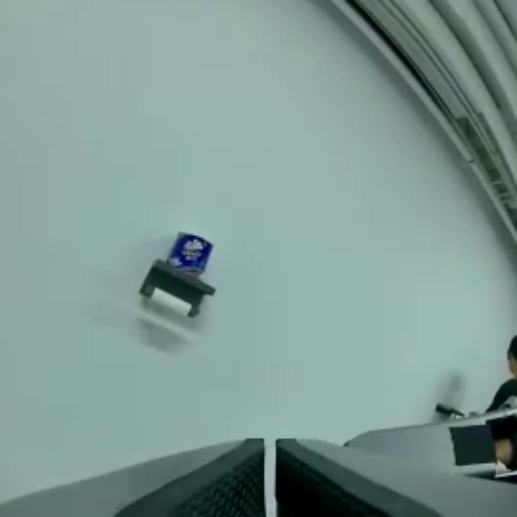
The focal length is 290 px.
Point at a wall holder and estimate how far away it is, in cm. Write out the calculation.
Pixel: (167, 278)
Edges: (149, 275), (200, 301)
Apparent size = sqrt((200 - 149)^2 + (301 - 275)^2) = 57 px
Physical size: about 15.7 cm
Depth = focal length * physical size / apparent size = 290 * 15.7 / 57 = 79.9 cm
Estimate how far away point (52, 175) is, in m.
0.603
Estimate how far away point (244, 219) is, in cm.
87.3
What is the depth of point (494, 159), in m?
1.448
